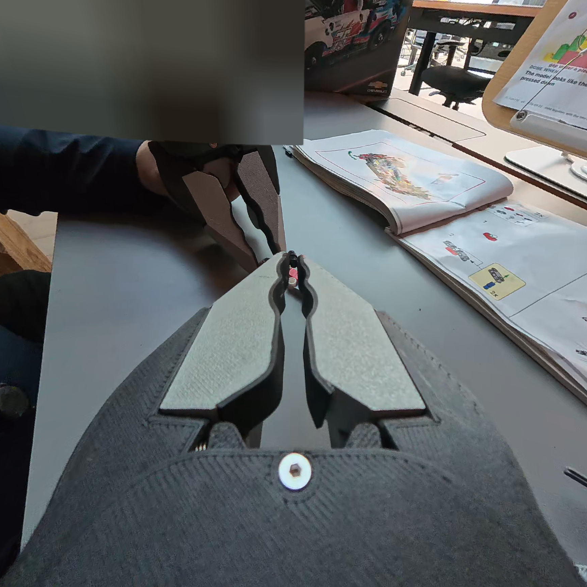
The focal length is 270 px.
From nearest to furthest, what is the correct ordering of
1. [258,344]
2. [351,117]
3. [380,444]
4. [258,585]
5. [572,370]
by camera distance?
[258,585] < [380,444] < [258,344] < [572,370] < [351,117]

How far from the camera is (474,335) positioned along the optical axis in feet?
0.70

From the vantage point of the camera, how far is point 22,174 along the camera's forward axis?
26.0 centimetres

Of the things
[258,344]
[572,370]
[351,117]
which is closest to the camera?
[258,344]

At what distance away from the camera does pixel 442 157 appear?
1.280 feet

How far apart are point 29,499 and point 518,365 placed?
304mm

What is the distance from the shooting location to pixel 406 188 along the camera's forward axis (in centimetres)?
33.2

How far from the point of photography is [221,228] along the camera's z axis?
0.22 metres

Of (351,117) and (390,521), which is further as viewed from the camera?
(351,117)

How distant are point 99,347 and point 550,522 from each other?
284mm

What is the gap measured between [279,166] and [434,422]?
15.59 inches

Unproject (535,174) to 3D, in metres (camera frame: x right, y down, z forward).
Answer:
(0.364, -0.181, 0.401)

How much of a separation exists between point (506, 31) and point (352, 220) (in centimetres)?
193.5

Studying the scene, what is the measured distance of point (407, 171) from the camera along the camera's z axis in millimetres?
368

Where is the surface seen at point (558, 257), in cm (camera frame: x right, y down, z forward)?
(25.3, -3.6, 25.7)

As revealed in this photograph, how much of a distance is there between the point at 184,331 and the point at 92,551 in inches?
2.05

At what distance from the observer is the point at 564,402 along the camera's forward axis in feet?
0.59

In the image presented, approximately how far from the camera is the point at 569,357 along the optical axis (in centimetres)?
19.1

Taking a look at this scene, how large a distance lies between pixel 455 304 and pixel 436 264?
42mm

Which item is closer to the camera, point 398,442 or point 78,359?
point 398,442

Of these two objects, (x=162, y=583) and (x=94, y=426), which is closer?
(x=162, y=583)

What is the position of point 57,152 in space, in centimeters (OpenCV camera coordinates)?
(-22.4, -13.6, 25.5)

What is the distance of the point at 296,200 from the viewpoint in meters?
0.33
